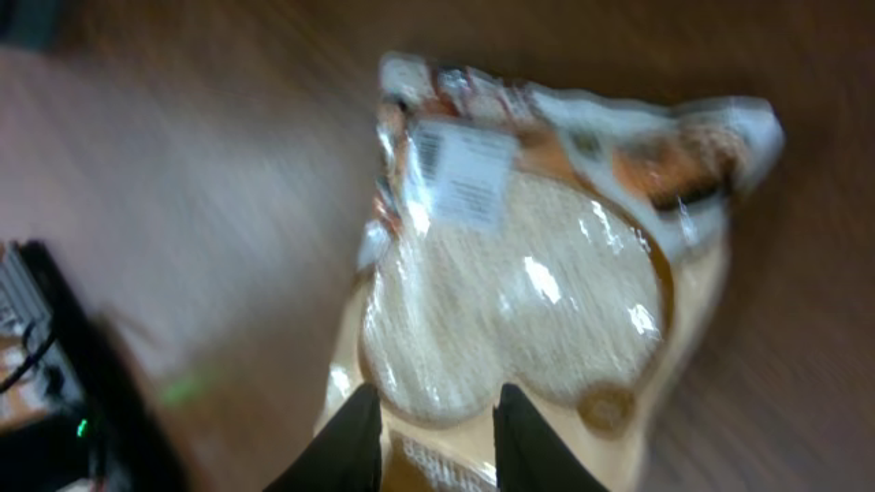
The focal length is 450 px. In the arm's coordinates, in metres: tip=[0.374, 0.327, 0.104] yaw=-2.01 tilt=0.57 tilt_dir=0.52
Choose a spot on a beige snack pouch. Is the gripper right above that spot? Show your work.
Beige snack pouch: pixel (544, 253)
Going straight down, the gripper lands at: (553, 298)
Gap right in the picture: about -0.005 m
Gap up in the picture: about 0.020 m
Picture right, in the arm's axes = (cos(yaw), sin(yaw)) = (cos(-2.01), sin(-2.01)) = (-0.425, -0.905)
Picture up, in the arm's axes = (-sin(yaw), cos(yaw)) = (0.905, -0.425)
Move = gap right * picture right + gap up * picture up = -0.005 * (-0.425, -0.905) + 0.020 * (0.905, -0.425) = (0.020, -0.004) m
Target = tip + move = (0.374, 0.327) + (0.020, -0.004) = (0.394, 0.323) m
Distance to move = sqrt(0.020^2 + (-0.004)^2) = 0.02040 m
Lined up (within 0.02 m)? 0.02040 >= 0.02, so no
